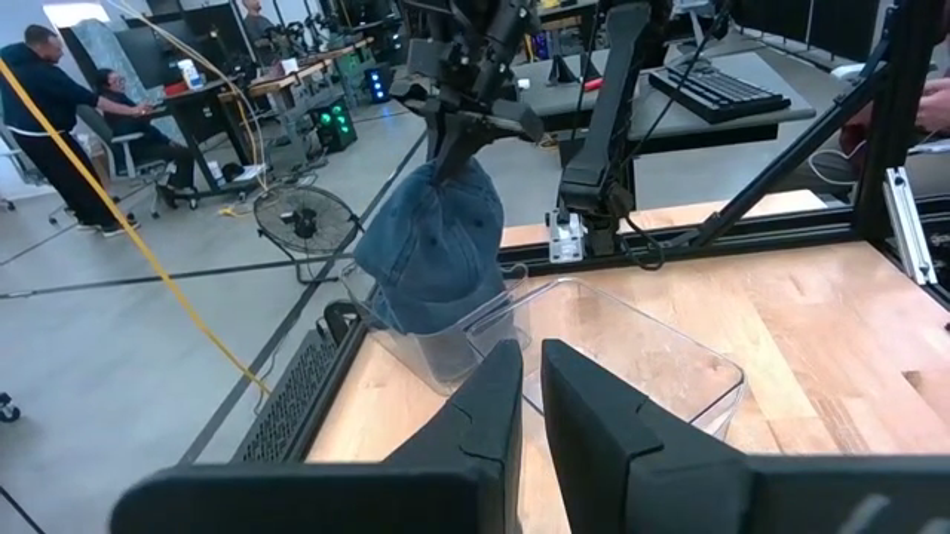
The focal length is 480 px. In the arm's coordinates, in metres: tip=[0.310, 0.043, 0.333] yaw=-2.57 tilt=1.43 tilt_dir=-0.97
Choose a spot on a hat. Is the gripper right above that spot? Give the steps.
Hat: at (431, 244)
Where the gripper would land: below the image
Gap right in the image ≈ -0.095 m
Gap up in the image ≈ 0.385 m
Image right, in the arm's axes = (cos(yaw), sin(yaw)) = (cos(-2.57), sin(-2.57)) = (-0.841, -0.541)
Image up, in the arm's axes = (-sin(yaw), cos(yaw)) = (0.541, -0.841)
Move = gap right × image right + gap up × image up = -0.095 × (-0.841, -0.541) + 0.385 × (0.541, -0.841) = (0.288, -0.272) m
Target = tip + move = (0.310, 0.043) + (0.288, -0.272) = (0.598, -0.229) m
Distance to move = √(0.288² + (-0.272)²) = 0.396 m
Lined up (within 0.02 m)? 0.396 ≥ 0.02, so no
